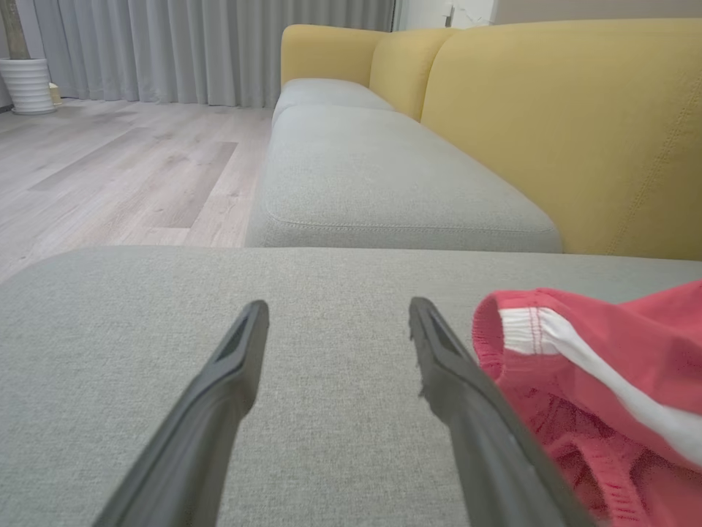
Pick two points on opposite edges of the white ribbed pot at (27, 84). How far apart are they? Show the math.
Physical size ≈ 28.4 cm
Edges: (8, 89), (49, 80)
Apparent size = √((49 − 8)² + (89 − 80)²) = 42 px
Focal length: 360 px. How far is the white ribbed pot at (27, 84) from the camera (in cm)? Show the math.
Depth = focal length × physical size ÷ apparent size = 360 × 28.4 ÷ 42 = 243.4 cm
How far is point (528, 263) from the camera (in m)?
0.421
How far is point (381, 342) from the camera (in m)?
0.277
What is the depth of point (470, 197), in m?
0.650
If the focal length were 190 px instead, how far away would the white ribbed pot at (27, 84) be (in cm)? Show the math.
Depth = focal length × physical size ÷ apparent size = 190 × 28.4 ÷ 42 = 128.5 cm
